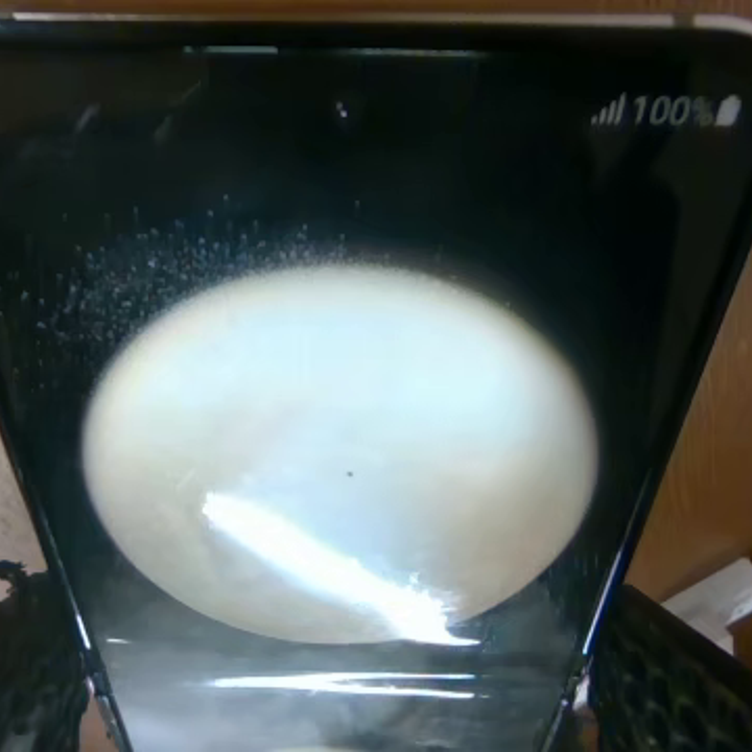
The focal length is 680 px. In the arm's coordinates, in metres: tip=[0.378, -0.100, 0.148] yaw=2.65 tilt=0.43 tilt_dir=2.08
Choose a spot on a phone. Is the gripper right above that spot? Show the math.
Phone: at (519, 163)
Spot straight below the gripper: (343, 617)
Offset right in the picture: about 0.016 m
Offset up in the picture: about 0.063 m
Picture right, in the arm's axes = (cos(yaw), sin(yaw)) = (cos(2.65), sin(2.65)) = (-0.882, 0.472)
Picture up, in the arm's axes = (-sin(yaw), cos(yaw)) = (-0.472, -0.882)
Move = offset right * picture right + offset up * picture up = 0.016 * (-0.882, 0.472) + 0.063 * (-0.472, -0.882) = (-0.044, -0.048) m
Goal = tip + move = (0.378, -0.100) + (-0.044, -0.048) = (0.334, -0.148) m
Length of the move = sqrt((-0.044)^2 + (-0.048)^2) = 0.065 m
Lined up (within 0.02 m)? 0.065 >= 0.02, so no
